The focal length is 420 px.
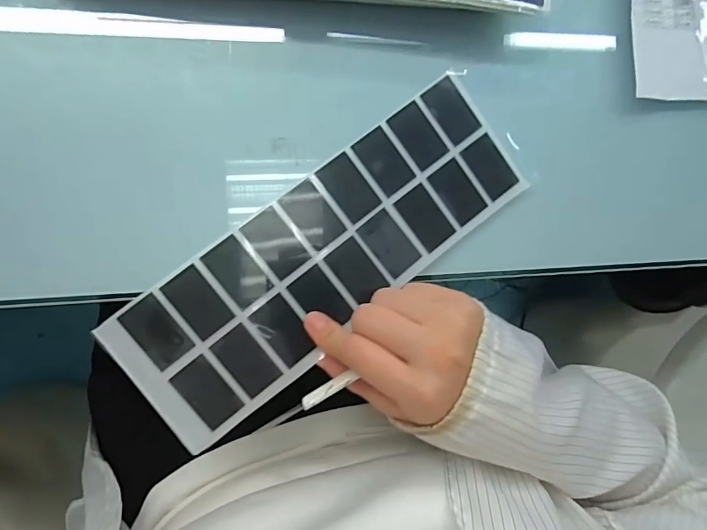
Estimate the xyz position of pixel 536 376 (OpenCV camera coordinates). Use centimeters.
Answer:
(10.2, 6.2, 23.2)

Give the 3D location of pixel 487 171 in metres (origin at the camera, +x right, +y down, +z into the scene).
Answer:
(0.090, -0.063, 0.280)

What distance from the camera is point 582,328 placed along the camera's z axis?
32.57 inches

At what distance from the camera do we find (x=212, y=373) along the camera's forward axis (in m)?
0.246

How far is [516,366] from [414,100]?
0.576ft

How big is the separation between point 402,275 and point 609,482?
0.186m

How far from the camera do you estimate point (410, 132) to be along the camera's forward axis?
27.0 cm

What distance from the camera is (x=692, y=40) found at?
305mm

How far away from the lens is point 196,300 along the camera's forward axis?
24.6 cm

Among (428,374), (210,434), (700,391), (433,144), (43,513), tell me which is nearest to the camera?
(428,374)

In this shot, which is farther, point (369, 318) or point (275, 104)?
point (275, 104)

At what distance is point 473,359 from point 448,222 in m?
0.095

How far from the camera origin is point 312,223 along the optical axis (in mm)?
259

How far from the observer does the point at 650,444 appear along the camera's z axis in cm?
29.2

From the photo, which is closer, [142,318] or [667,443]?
[142,318]

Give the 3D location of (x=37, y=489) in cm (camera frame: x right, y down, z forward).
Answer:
(-38.6, 27.4, 50.8)

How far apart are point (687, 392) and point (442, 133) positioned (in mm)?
927

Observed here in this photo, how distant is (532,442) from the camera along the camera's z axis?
22.3 centimetres

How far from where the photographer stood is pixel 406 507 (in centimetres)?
22.9

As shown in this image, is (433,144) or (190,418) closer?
(190,418)

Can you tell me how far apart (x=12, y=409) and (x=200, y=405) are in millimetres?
608

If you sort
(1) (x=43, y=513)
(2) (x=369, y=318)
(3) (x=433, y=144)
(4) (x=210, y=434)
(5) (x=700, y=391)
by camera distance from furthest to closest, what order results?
(5) (x=700, y=391) → (1) (x=43, y=513) → (3) (x=433, y=144) → (4) (x=210, y=434) → (2) (x=369, y=318)

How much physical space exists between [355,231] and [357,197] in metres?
0.022
